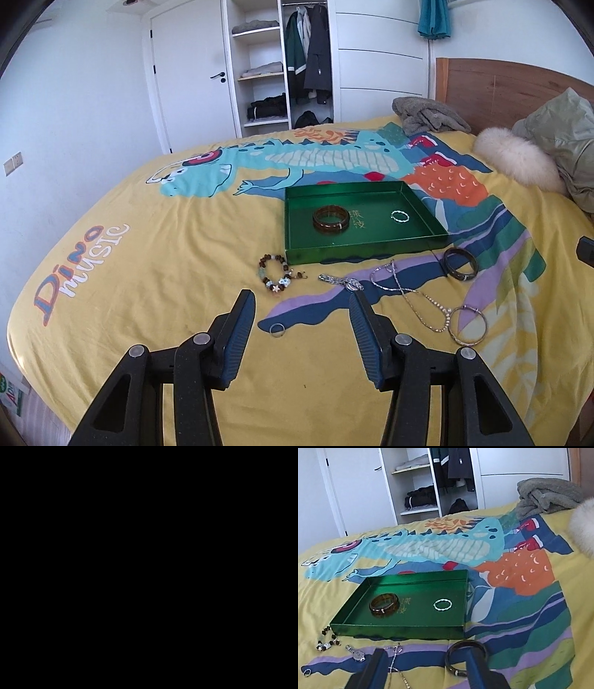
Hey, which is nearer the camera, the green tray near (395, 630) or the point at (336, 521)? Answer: green tray near (395, 630)
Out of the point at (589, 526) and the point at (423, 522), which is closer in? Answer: point at (589, 526)
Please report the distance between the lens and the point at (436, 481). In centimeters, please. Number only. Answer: 167.7
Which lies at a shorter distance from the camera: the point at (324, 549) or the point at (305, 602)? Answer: point at (305, 602)
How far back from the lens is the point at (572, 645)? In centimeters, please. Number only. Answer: 25.1
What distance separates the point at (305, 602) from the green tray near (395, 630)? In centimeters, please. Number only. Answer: 41.3
